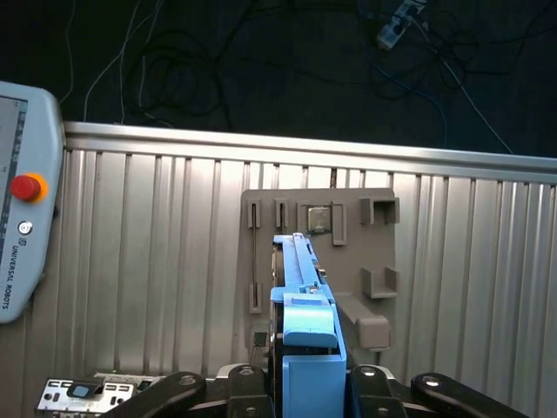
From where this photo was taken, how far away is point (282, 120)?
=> It's 1261 millimeters away.
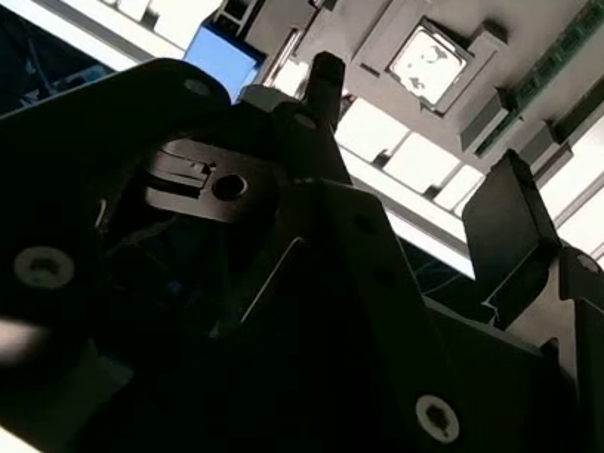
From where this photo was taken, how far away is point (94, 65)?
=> It's 1255 millimeters away.
